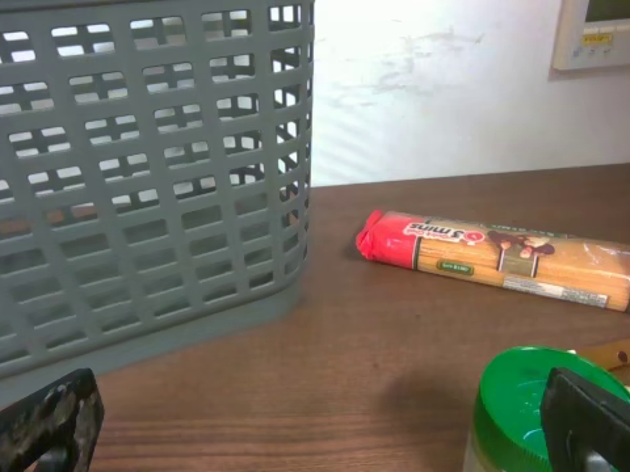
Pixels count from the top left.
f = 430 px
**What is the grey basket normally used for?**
It is normally used for storing or carrying things.

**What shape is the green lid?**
The green lid is round.

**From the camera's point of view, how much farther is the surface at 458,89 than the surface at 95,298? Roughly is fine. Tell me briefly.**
That's about 0.27 m.

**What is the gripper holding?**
Nothing

